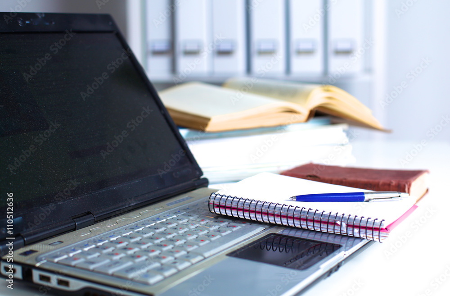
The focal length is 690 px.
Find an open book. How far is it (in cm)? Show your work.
Pixel: (260, 104)
Edge pixels: (163, 101), (370, 110)
Span in the image = sqrt((370 - 163)**2 + (110 - 101)**2) = 207 px
Actual span ~ 31.5 cm
Distance = focal length * actual span / span in the image = 690 * 31.5 / 207 = 105.0 cm
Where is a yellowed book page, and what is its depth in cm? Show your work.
Pixel: (218, 101)
Edge pixels: (160, 96), (304, 111)
Span in the image = sqrt((304 - 160)**2 + (111 - 96)**2) = 145 px
Actual span ~ 21.8 cm
Distance = focal length * actual span / span in the image = 690 * 21.8 / 145 = 103.7 cm
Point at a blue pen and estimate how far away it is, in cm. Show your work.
Pixel: (351, 197)
Edge pixels: (289, 198), (409, 195)
Span in the image = sqrt((409 - 289)**2 + (198 - 195)**2) = 120 px
Actual span ~ 12.0 cm
Distance = focal length * actual span / span in the image = 690 * 12.0 / 120 = 69.0 cm
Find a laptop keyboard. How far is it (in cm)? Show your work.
Pixel: (156, 245)
Edge pixels: (38, 259), (264, 225)
Span in the image = sqrt((264 - 38)**2 + (259 - 225)**2) = 229 px
Actual span ~ 20.2 cm
Distance = focal length * actual span / span in the image = 690 * 20.2 / 229 = 60.9 cm
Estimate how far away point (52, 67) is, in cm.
73.4
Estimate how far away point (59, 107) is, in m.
0.713
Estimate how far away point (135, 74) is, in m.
0.826
